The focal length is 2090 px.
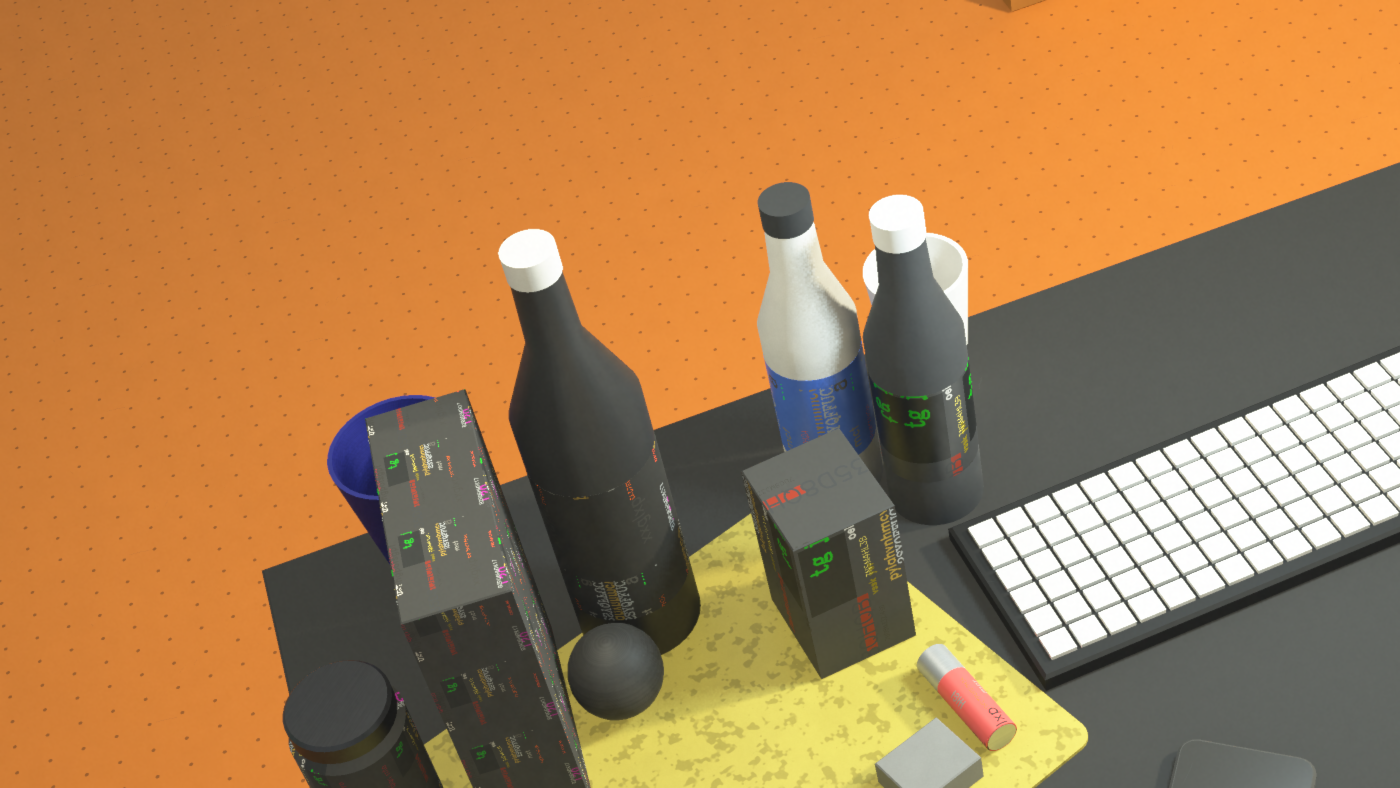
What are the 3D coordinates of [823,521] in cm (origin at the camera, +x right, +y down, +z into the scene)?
(6.8, 7.1, 115.7)

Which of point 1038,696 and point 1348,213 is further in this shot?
point 1348,213

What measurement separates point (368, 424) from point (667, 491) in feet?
0.591

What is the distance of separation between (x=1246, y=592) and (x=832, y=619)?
24.0 centimetres

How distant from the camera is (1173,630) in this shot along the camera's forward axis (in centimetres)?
120.2

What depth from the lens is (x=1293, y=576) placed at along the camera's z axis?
3.967ft

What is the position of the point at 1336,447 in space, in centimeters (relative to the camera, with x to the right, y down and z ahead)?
(38.6, 3.2, 126.5)

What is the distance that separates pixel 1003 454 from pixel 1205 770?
27.1cm

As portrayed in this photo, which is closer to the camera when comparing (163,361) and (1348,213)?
(1348,213)

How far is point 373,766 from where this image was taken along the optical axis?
1.115m

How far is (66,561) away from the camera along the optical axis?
229.0cm

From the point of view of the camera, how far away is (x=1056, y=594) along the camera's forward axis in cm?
122.4

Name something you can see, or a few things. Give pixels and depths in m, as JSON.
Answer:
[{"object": "bottle", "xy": [811, 334], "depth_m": 1.220}, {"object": "jar", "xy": [355, 731], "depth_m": 1.105}]

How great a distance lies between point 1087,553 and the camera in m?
1.241

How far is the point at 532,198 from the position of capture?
8.518 ft

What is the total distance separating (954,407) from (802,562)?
0.150 meters

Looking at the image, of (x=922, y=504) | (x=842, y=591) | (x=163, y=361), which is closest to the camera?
(x=842, y=591)

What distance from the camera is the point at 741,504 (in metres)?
1.341
